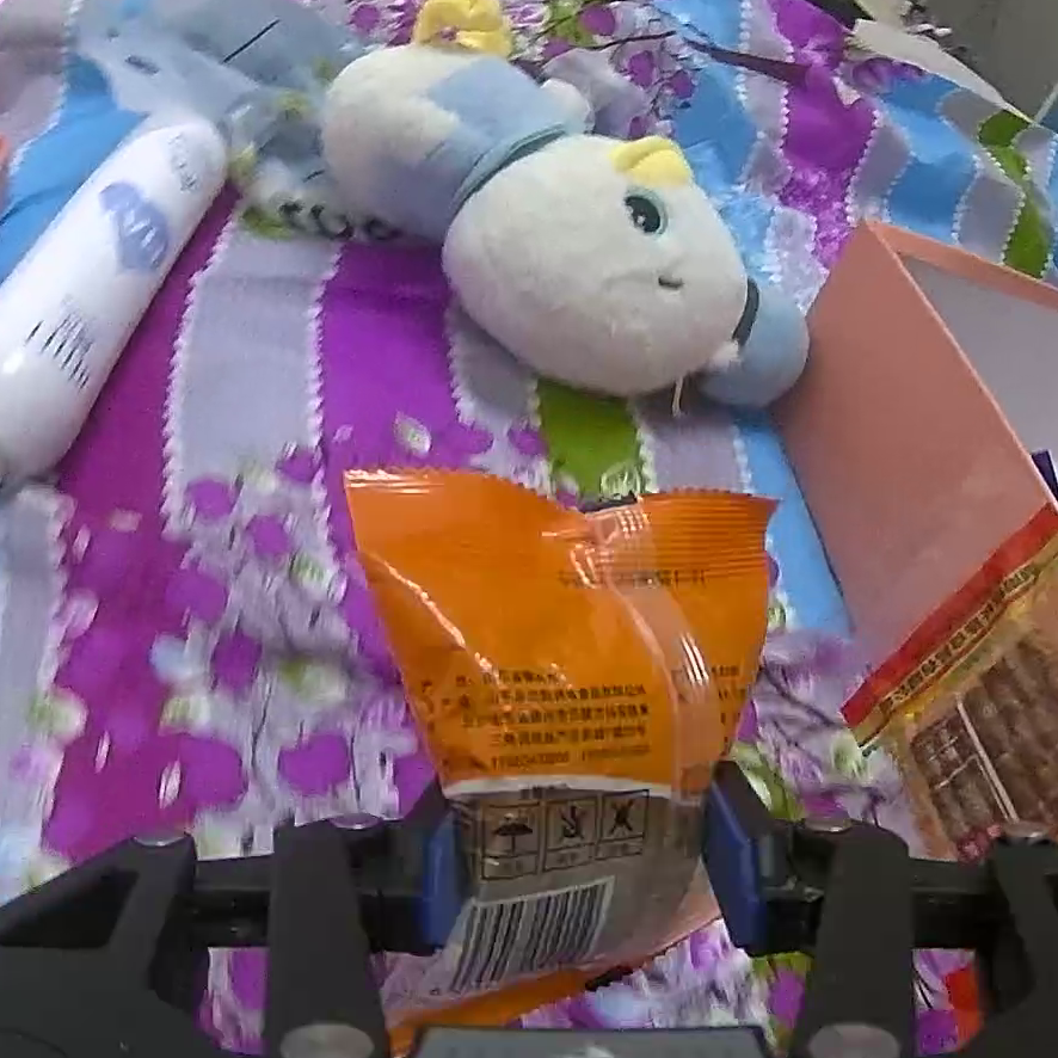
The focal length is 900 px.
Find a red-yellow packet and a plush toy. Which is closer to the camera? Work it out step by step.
Red-yellow packet: at (578, 662), depth ≈ 13.6 cm
Plush toy: at (591, 252), depth ≈ 34.6 cm
Comparison: 13.6 < 34.6
Closer: red-yellow packet
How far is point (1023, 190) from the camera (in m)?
0.72
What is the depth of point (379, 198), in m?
0.39
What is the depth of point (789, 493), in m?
0.42
